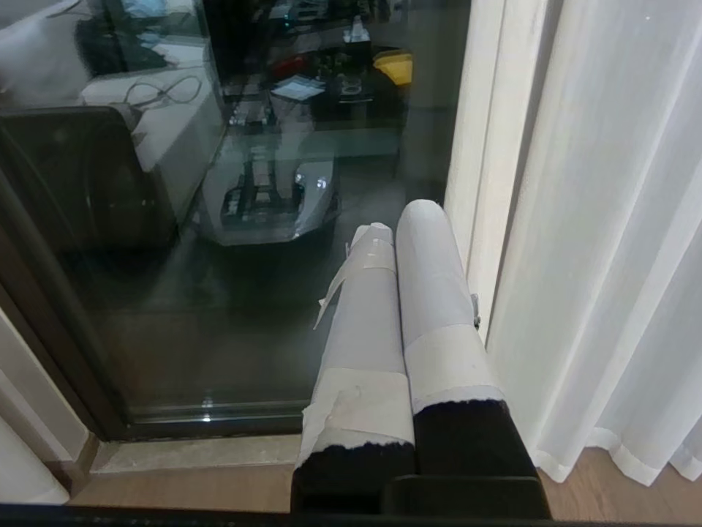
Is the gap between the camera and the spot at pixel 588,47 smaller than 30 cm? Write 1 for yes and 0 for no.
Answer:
0
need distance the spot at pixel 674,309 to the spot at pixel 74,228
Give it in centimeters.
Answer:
109.1 cm.
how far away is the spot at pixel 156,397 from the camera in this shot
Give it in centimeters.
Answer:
121.8 cm.
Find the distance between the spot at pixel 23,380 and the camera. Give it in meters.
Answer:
1.064 m.
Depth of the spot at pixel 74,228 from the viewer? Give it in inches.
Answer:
34.9 in.
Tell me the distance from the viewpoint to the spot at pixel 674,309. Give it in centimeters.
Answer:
79.9 cm.
